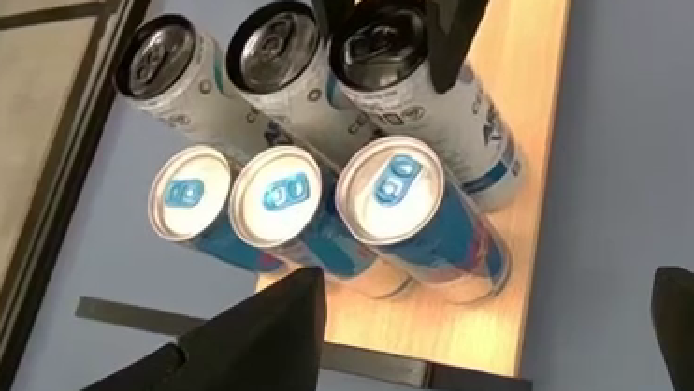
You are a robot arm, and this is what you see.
Question: How far from the camera would you say point (627,120) is? Tell me briefly.
Answer: The distance between the lens and point (627,120) is 395 millimetres.

Question: Which lies at a shorter distance from the camera: point (578,277) or point (6,189)? Tell me briefly.
Answer: Depth-wise, of point (578,277) and point (6,189), the nearer is point (578,277).

Question: Find the real distance, not the image one, between point (6,189) and point (292,176). Tell me briefly.
Answer: The 3D distance between point (6,189) and point (292,176) comes to 2095 millimetres.

Question: Which is further into the scene, point (27,161) or point (169,304)? Use a full sentence.
Answer: Comparing point (27,161) with point (169,304), the object at greater depth is point (27,161).

Question: Estimate the distance from the camera to point (204,21). Tell me briefly.
Answer: Measured from the camera, point (204,21) is 641 millimetres away.

Question: Is point (292,176) less than 230 millimetres away from where the picture was taken?
Answer: No.

Question: how far away is point (27,161) from point (169,304)
Use a full sentence.
Answer: The vector from point (169,304) to point (27,161) has a length of 1820 millimetres.

